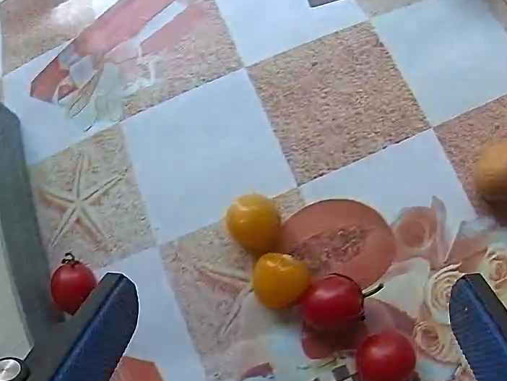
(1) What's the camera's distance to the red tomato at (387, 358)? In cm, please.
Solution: 14.8 cm.
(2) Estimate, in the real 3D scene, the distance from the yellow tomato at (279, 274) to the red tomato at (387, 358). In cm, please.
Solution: 5.1 cm.
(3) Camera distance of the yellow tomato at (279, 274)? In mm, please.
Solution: 162 mm.
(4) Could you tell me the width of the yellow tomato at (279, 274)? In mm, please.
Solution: 21 mm.
